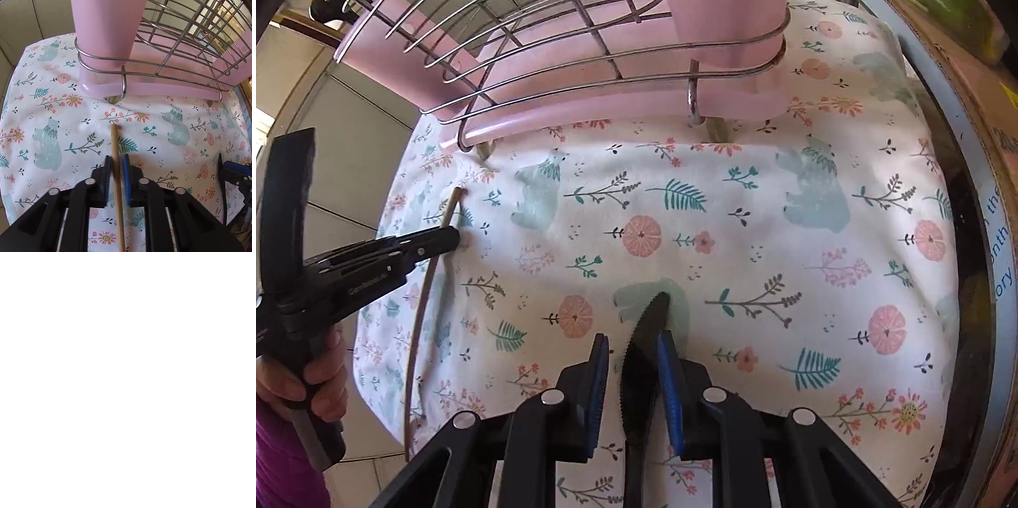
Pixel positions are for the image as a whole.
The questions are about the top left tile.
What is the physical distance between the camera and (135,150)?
134 mm

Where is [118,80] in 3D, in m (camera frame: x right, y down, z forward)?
(-0.008, -0.047, 0.119)

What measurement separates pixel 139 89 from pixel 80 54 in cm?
7.5

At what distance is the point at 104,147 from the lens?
0.129m

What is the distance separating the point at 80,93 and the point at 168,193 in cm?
14.4

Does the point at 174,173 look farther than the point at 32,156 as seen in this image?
Yes

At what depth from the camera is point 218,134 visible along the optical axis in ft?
0.557

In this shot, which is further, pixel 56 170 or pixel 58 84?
pixel 58 84

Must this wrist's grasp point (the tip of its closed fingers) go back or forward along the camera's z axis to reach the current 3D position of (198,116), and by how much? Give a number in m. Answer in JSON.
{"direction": "forward", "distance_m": 0.039}

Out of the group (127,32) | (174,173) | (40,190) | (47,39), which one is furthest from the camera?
(47,39)

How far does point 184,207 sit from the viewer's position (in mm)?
53

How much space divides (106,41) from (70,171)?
0.131 m

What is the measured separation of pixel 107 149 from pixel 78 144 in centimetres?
3.2

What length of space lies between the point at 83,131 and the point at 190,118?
15.1 cm

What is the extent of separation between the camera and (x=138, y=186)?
3.07 inches

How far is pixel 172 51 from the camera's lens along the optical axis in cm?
8.8

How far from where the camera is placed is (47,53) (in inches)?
5.76

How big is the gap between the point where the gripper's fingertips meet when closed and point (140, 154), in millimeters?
28

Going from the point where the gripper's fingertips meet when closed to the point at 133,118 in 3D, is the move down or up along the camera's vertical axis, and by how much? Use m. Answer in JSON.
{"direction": "up", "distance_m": 0.046}

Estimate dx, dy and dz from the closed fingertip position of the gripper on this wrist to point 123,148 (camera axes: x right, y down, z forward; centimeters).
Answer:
(0.8, -1.2, 0.3)

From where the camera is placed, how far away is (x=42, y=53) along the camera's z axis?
5.68 inches

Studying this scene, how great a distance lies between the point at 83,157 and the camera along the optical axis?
0.121m

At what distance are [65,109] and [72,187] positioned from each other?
0.091 meters

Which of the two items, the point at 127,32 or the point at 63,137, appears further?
the point at 63,137

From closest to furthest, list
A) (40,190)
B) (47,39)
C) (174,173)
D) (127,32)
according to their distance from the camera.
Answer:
(127,32), (40,190), (174,173), (47,39)

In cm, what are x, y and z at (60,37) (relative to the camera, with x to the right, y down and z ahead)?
(-12.7, -18.1, 16.3)

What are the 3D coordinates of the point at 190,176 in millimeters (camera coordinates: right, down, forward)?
(91, 68, 137)
